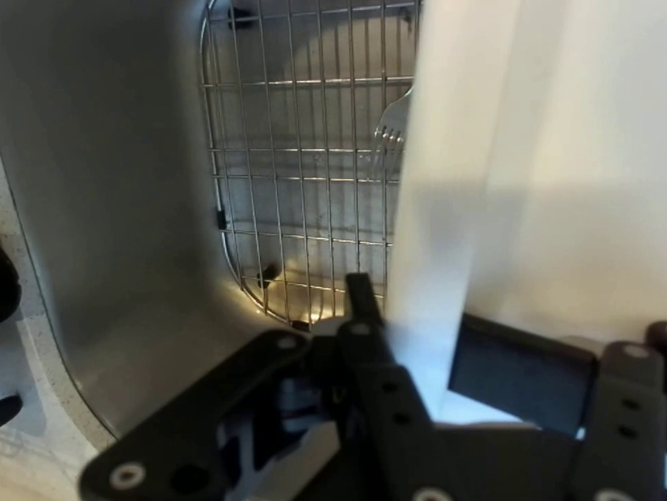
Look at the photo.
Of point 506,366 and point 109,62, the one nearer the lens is point 506,366.
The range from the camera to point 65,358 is 40 cm.
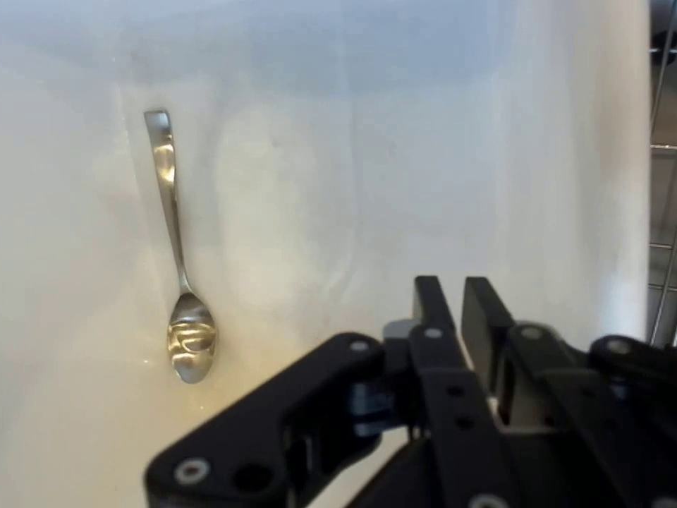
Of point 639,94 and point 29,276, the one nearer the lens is point 639,94.
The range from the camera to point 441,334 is 13 cm.
